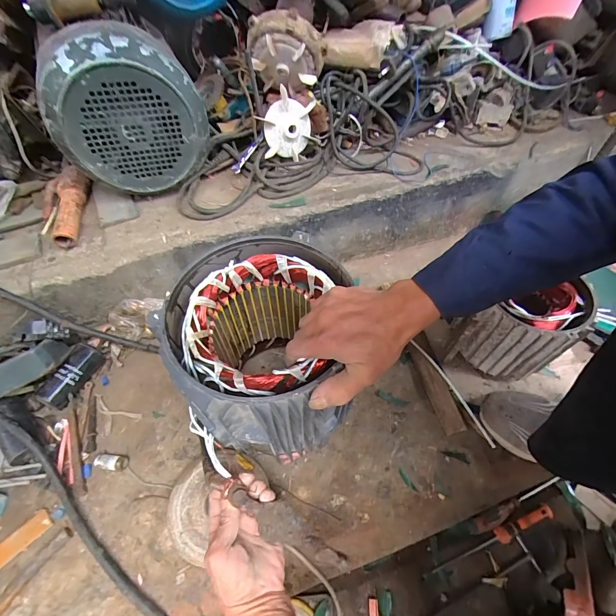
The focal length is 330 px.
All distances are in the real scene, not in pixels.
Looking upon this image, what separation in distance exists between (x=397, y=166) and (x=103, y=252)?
1.972 feet

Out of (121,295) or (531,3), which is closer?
(121,295)

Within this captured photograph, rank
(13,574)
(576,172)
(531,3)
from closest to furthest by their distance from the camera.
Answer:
(576,172)
(13,574)
(531,3)

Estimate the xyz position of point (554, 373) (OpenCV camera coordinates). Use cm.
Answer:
(45.2, 12.0, 59.6)

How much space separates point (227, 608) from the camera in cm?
33.1

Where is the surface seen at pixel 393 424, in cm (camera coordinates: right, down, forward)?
(14.7, 20.0, 55.9)

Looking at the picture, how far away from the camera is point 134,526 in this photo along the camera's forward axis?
0.475m

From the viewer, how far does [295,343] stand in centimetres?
33.9

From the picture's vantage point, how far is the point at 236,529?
36.9 centimetres

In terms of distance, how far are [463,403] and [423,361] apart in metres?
0.094

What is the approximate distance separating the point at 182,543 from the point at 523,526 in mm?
580

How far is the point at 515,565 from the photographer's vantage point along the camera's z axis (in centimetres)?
57.4

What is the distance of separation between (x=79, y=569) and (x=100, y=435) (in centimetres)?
18.1

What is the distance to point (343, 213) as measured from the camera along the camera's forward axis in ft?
2.123

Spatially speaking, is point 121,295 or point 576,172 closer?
point 576,172

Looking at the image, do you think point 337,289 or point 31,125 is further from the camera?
point 31,125

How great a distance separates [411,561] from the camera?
1.919 ft

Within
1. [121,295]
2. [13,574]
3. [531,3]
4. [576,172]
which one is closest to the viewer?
[576,172]

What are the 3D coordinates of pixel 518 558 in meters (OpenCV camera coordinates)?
(0.374, 0.446, 0.578)

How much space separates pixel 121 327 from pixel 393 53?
0.742m

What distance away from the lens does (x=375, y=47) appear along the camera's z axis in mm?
630

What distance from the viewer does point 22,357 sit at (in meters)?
0.510

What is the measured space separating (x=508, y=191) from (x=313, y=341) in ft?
2.386
